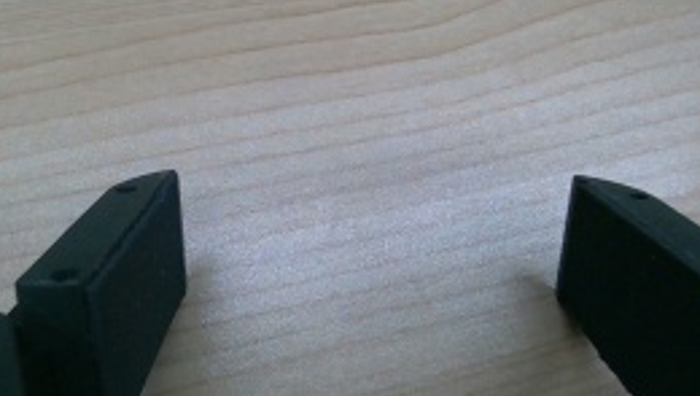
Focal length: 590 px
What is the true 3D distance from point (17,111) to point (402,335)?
Estimated: 93 mm.
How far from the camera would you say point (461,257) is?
About 112 mm.
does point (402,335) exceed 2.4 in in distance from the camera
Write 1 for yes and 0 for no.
1
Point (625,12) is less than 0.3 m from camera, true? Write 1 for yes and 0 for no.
1
